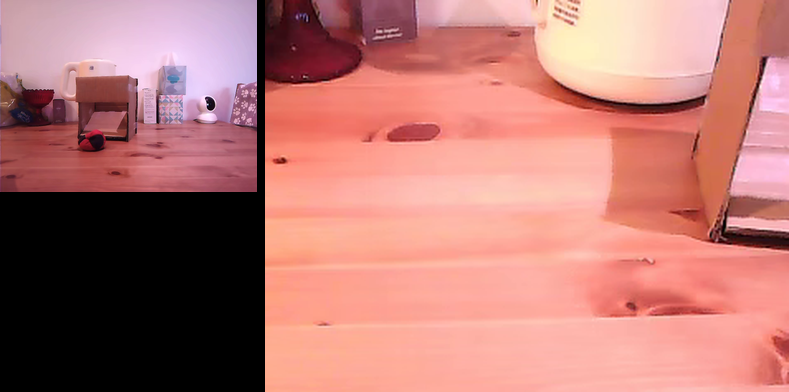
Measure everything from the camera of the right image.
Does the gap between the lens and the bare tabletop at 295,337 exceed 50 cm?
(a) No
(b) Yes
a
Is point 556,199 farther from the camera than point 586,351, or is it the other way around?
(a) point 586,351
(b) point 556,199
b
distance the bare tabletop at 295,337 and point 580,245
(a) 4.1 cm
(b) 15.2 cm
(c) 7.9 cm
b
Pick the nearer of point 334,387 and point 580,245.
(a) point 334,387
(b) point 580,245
a
